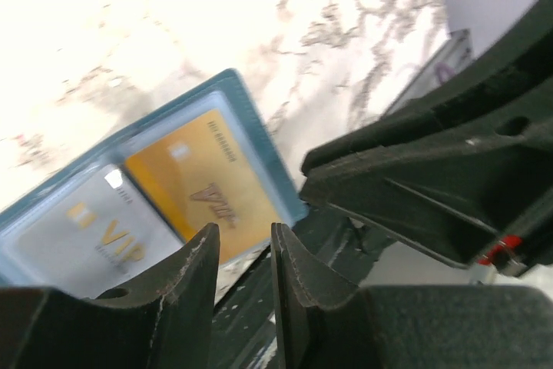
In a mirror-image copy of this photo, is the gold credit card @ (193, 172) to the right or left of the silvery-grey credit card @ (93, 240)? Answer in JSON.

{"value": "left"}

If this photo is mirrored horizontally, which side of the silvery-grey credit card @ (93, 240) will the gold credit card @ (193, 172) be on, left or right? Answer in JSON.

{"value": "left"}

